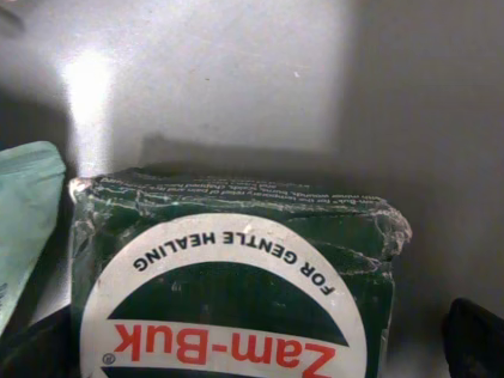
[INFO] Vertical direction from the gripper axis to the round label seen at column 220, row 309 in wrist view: up
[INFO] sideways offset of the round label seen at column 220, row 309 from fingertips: left: 0.8 cm
